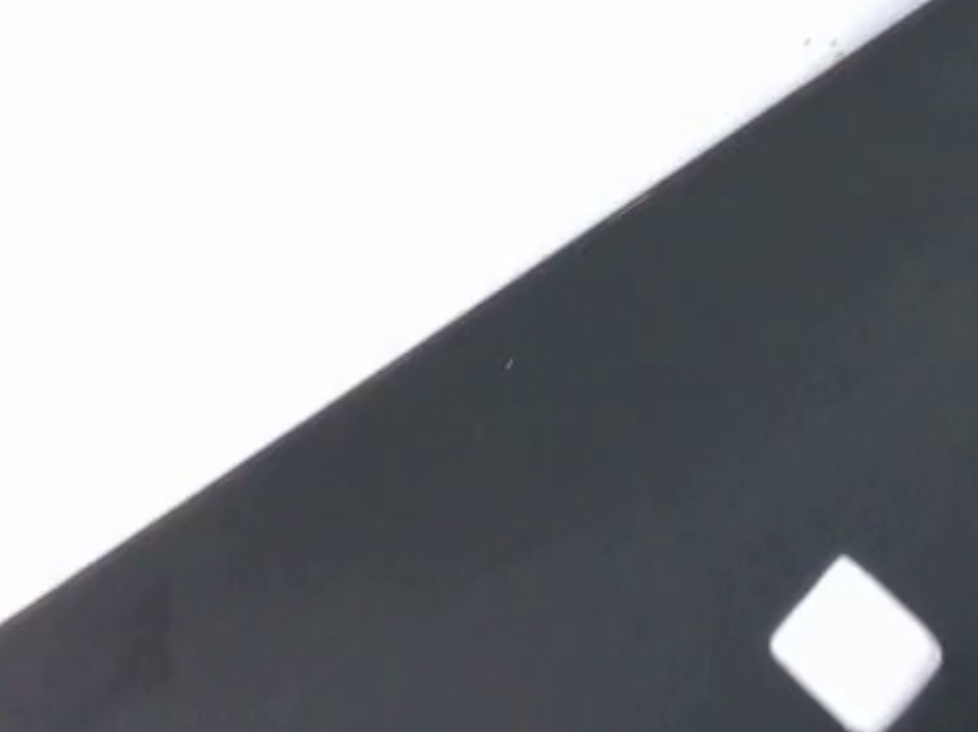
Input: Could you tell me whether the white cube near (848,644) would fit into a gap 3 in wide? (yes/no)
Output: yes
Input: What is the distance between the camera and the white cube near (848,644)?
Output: Its depth is about 0.454 m.
